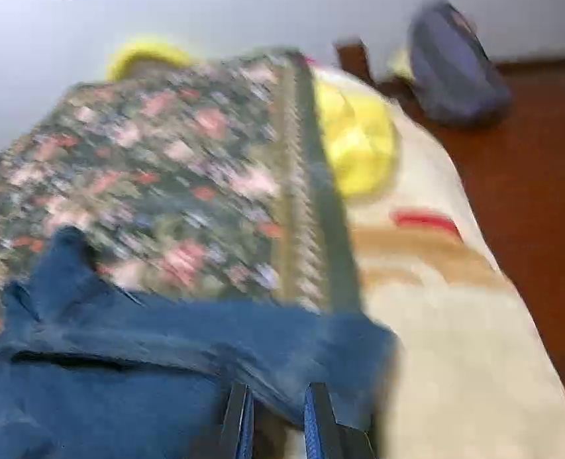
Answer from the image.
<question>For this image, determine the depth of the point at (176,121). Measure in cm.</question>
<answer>Roughly 60.9 cm.</answer>
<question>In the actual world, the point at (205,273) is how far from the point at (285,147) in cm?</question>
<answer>Roughly 20.6 cm.</answer>
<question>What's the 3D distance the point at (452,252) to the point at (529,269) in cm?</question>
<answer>Roughly 74.1 cm.</answer>
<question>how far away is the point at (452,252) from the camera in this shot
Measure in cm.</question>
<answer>Roughly 33.9 cm.</answer>
